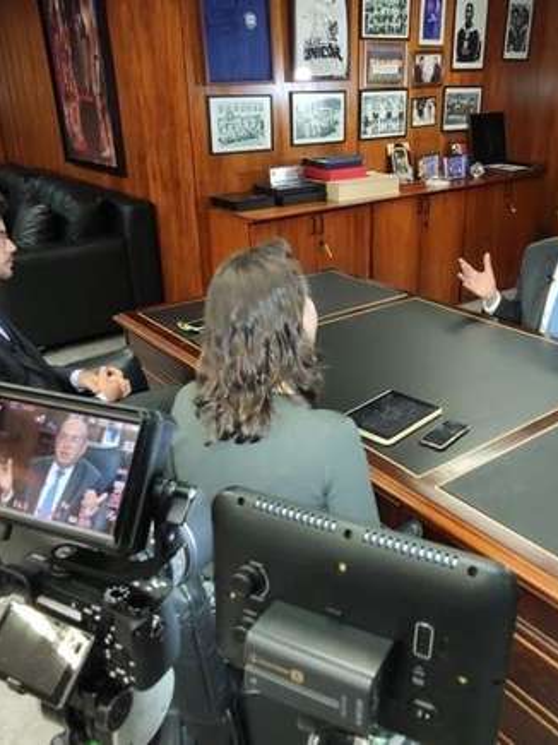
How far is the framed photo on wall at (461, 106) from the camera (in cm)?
473.8
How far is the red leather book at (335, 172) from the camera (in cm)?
388.5
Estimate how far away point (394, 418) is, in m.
1.54
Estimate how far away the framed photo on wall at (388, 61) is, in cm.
417.2
